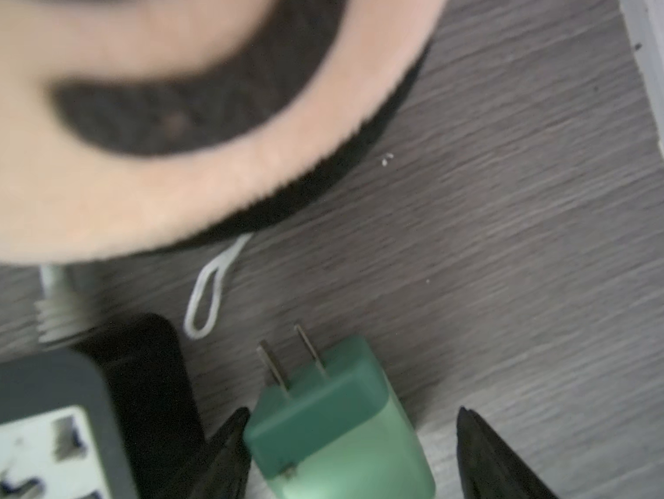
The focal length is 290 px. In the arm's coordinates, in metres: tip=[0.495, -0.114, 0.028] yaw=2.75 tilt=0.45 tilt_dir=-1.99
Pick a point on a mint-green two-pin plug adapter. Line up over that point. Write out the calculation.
Mint-green two-pin plug adapter: at (340, 423)
Going straight down, the gripper lands at: (361, 424)
Error right in the image: about -0.007 m
Error up in the image: about 0.008 m
Image right, in the arm's axes = (cos(yaw), sin(yaw)) = (cos(2.75), sin(2.75)) = (-0.924, 0.382)
Image up, in the arm's axes = (-sin(yaw), cos(yaw)) = (-0.382, -0.924)
Move = error right * image right + error up * image up = -0.007 * (-0.924, 0.382) + 0.008 * (-0.382, -0.924) = (0.003, -0.010) m
Target = tip + move = (0.495, -0.114) + (0.003, -0.010) = (0.498, -0.124) m
Distance to move = sqrt(0.003^2 + (-0.010)^2) = 0.010 m
Lined up before moving (within 0.02 m)? 0.010 < 0.02, so yes
